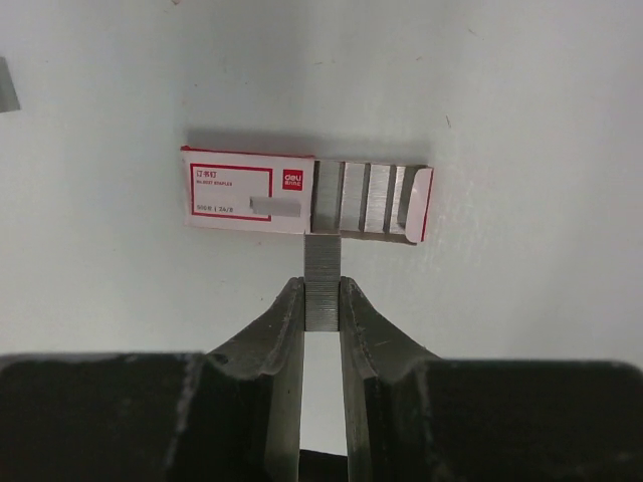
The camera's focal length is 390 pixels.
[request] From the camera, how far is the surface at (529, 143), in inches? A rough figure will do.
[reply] The camera is 7 inches from the surface at (529, 143).
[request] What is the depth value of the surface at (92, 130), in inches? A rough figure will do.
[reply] About 8 inches from the camera.
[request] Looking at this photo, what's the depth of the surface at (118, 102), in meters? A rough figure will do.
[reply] Around 0.20 meters.
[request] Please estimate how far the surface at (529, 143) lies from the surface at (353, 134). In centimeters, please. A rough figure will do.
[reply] approx 9 centimeters
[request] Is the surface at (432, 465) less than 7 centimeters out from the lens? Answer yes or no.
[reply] Yes
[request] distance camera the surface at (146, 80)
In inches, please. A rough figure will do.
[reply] It's 8 inches away.
